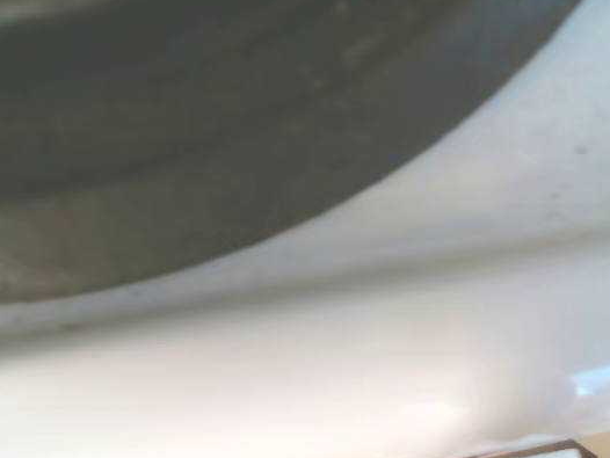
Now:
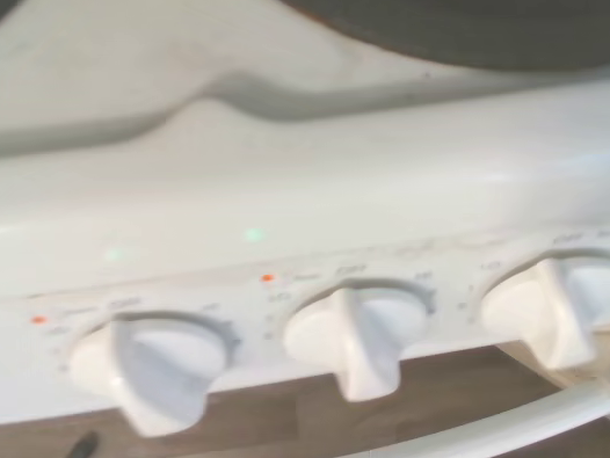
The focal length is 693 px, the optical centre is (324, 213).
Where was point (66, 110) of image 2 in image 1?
out of view
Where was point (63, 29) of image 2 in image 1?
out of view
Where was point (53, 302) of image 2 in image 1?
out of view
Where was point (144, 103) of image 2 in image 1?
out of view
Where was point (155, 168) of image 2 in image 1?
out of view
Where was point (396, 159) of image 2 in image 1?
out of view
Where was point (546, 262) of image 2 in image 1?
out of view
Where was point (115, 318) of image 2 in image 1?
out of view
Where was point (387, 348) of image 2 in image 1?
out of view
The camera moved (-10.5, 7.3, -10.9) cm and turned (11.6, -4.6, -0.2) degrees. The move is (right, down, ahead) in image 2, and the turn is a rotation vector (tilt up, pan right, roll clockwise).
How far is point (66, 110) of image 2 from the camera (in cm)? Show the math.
Same point in image 1: out of view, so can't triangulate
Depth by eye: about 19.3 cm
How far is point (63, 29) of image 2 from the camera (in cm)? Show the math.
Same point in image 1: out of view, so can't triangulate
Depth by eye: about 19.6 cm
